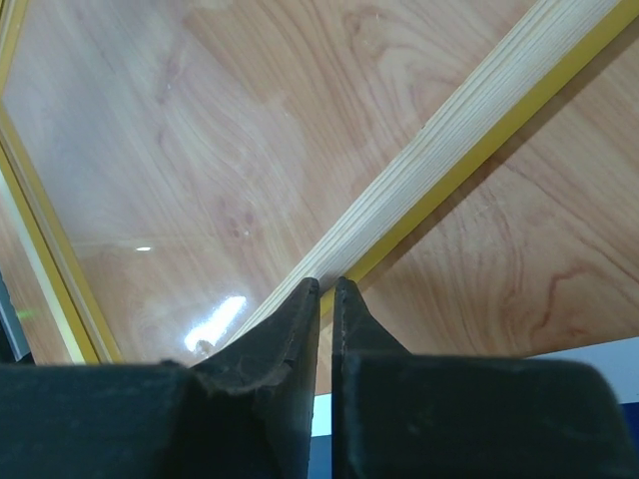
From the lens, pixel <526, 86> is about 12 cm away.
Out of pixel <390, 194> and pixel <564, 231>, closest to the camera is pixel <564, 231>.
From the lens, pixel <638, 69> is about 11 cm away.
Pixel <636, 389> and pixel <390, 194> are 9 cm apart.
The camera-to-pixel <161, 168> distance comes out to 24 cm.
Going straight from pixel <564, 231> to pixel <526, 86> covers 4 cm.
